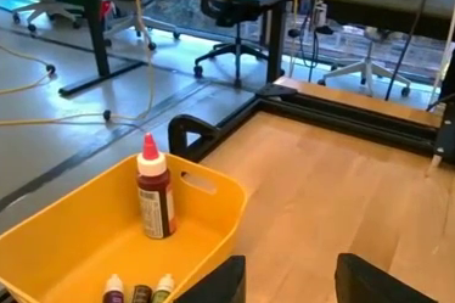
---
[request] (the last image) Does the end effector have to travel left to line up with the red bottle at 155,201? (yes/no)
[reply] Yes
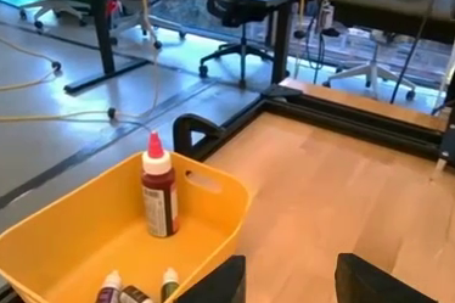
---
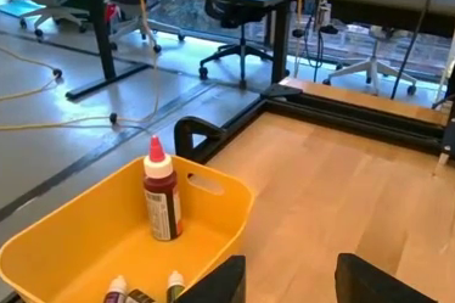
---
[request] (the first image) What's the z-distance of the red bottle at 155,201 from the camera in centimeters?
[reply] 40.7
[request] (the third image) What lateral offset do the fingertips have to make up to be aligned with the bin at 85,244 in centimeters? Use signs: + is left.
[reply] 18.2
